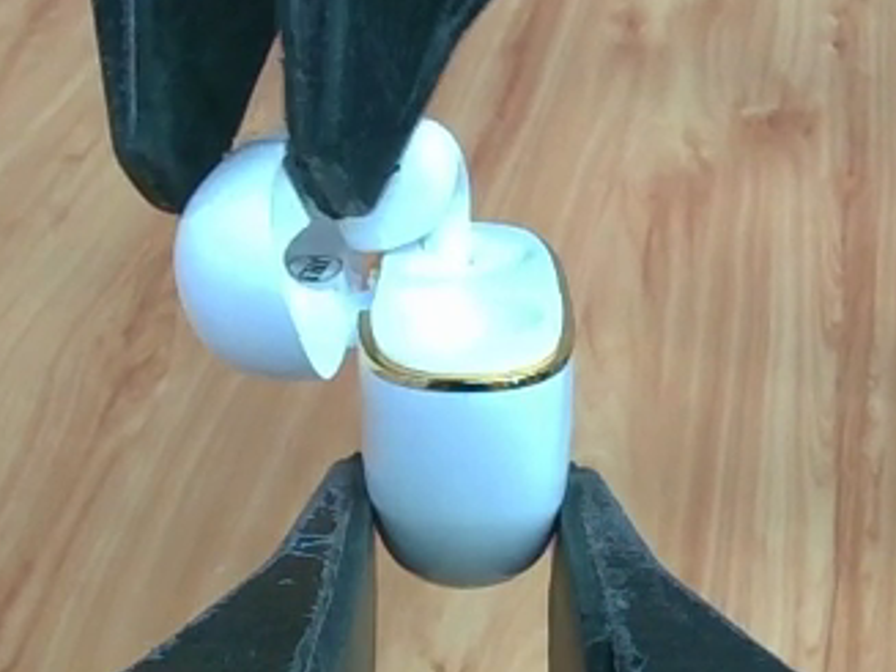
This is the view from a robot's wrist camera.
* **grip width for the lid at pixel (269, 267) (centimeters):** 1.8
